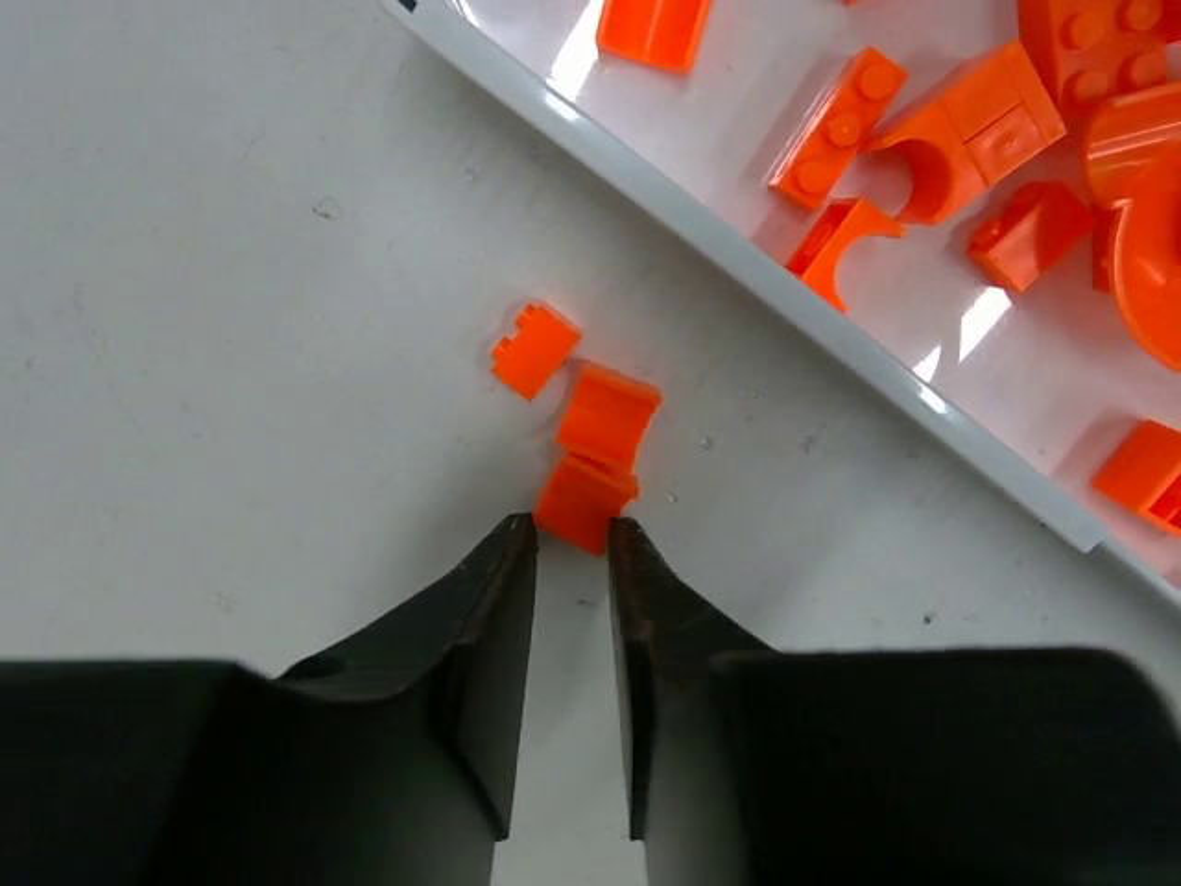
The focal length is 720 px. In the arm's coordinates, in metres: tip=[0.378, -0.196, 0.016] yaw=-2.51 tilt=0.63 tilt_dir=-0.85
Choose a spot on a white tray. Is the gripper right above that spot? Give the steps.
White tray: pixel (1030, 383)
Where the gripper would land: (567, 532)
Gap right in the image: about 0.087 m
Gap up in the image: about 0.032 m
Image right, in the arm's axes = (cos(yaw), sin(yaw)) = (cos(-2.51), sin(-2.51)) = (-0.807, -0.590)
Image up, in the arm's axes = (-sin(yaw), cos(yaw)) = (0.590, -0.807)
Move = gap right * image right + gap up * image up = 0.087 * (-0.807, -0.590) + 0.032 * (0.590, -0.807) = (-0.051, -0.077) m
New position = tip + move = (0.378, -0.196) + (-0.051, -0.077) = (0.327, -0.273) m
Distance to move = sqrt((-0.051)^2 + (-0.077)^2) = 0.092 m
Lined up (within 0.02 m)? 0.092 >= 0.02, so no
